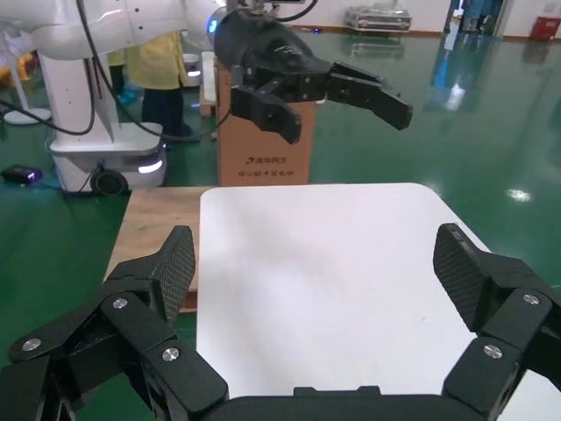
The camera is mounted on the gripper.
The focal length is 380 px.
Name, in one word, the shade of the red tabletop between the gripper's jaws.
White
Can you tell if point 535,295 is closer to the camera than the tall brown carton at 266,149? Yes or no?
yes
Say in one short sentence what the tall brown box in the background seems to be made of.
It seems to be made of cardboard.
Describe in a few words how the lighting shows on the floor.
Bright, with shiny reflections
